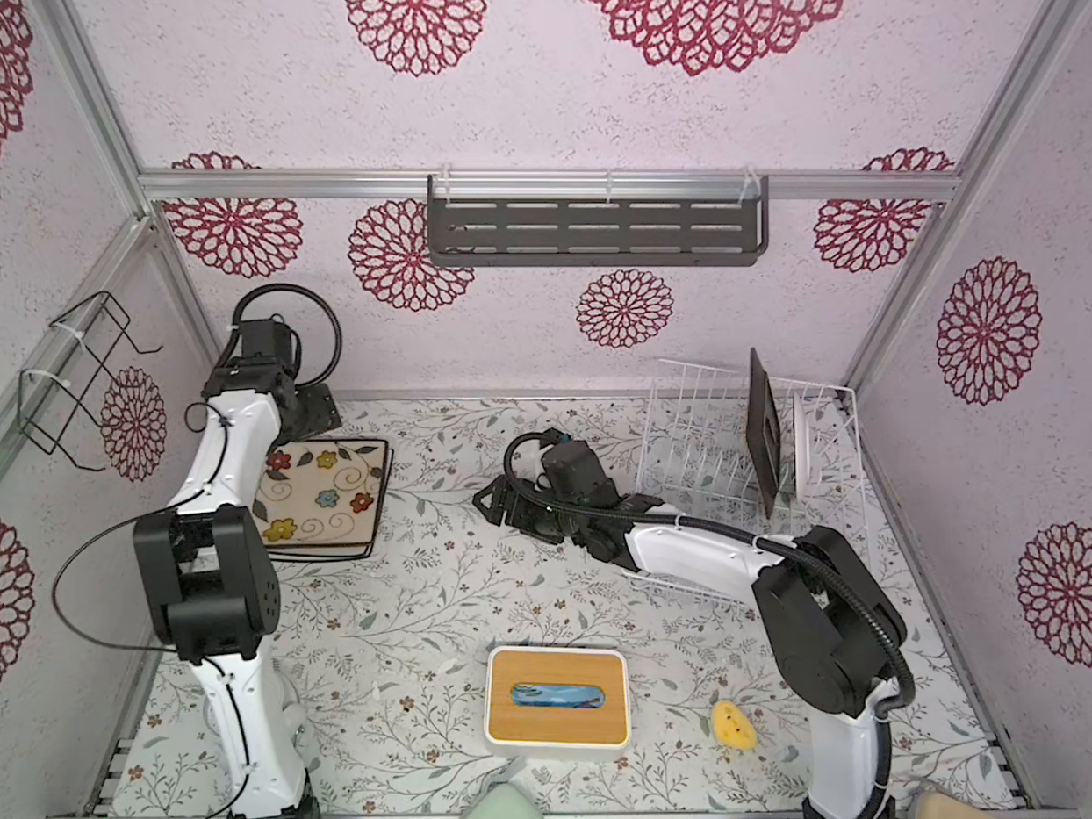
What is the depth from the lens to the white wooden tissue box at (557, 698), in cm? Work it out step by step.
Actual span ≈ 12.5 cm
Edges: (557, 646), (557, 750)
Span in pixels = 750 − 646 = 104 px
Focal length ≈ 650 px
Depth = focal length × actual span ÷ span in pixels = 650 × 12.5 ÷ 104 = 78.1 cm
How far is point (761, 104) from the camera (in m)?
0.877
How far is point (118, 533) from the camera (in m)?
0.520
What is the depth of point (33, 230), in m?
0.760
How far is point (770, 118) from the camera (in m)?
0.895
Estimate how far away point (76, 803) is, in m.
0.843
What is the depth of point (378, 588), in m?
0.985
